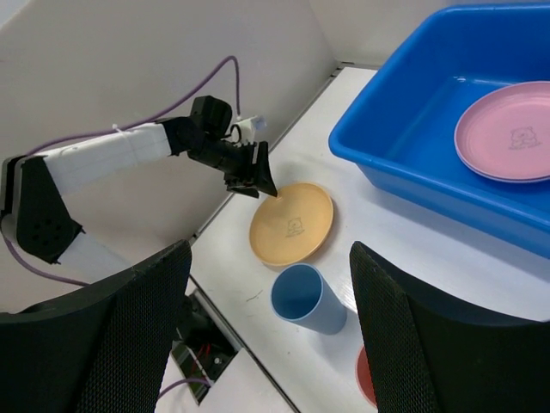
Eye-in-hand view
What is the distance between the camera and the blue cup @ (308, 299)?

approx. 21.8 inches

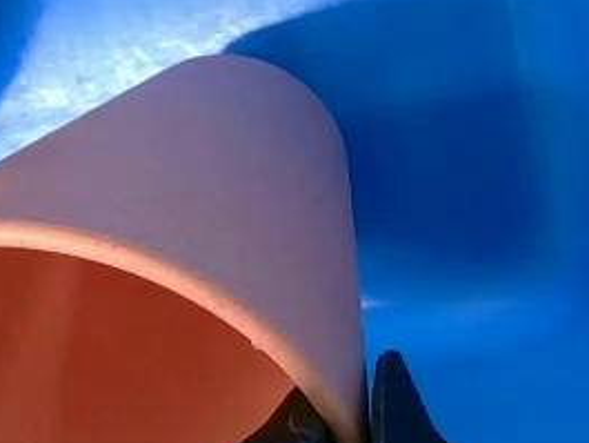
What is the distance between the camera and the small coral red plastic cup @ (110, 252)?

approx. 4.2 inches

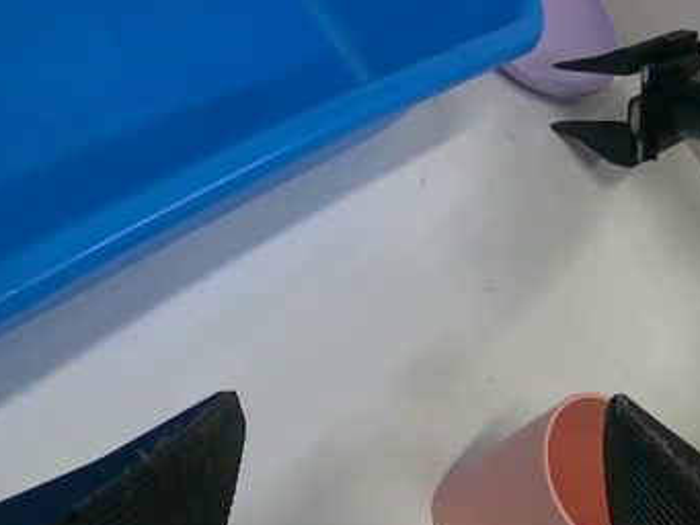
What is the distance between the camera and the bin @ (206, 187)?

approx. 13.5 inches

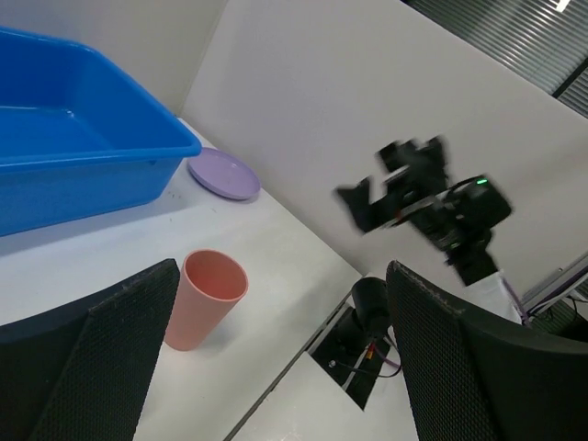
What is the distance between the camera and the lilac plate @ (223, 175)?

approx. 36.5 inches

